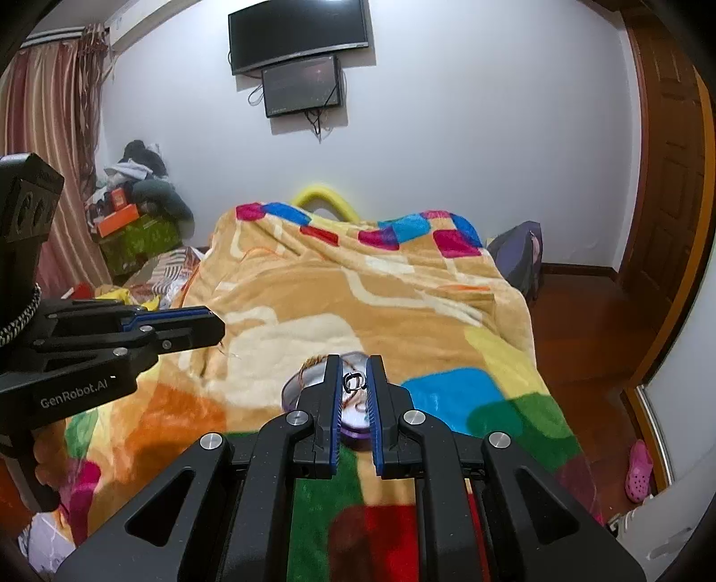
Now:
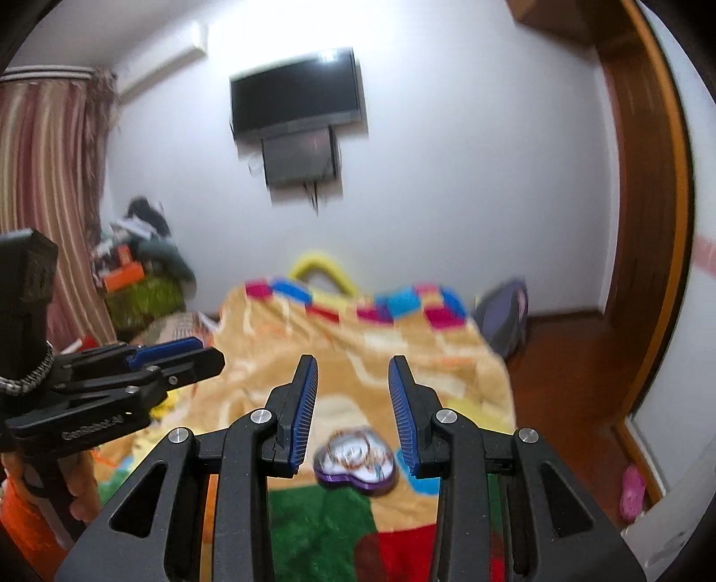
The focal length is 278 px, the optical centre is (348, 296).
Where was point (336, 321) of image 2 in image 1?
[334, 243]
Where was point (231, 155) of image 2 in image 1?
[229, 88]
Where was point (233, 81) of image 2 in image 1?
[231, 14]
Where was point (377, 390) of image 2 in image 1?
[376, 309]
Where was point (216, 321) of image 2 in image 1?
[206, 251]
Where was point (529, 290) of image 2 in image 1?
[543, 237]
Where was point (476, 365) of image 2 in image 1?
[493, 297]
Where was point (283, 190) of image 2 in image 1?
[284, 118]
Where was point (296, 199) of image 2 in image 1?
[297, 126]
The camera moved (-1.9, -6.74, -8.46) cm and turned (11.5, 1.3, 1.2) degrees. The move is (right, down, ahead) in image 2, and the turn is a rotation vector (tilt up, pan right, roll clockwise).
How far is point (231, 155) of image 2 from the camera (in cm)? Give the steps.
In image 1: (229, 88)
Lens distortion: too large to triangulate
Estimated depth ≈ 140.3 cm
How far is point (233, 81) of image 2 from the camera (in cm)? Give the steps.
In image 1: (231, 14)
Lens distortion: too large to triangulate
Estimated depth ≈ 114.0 cm
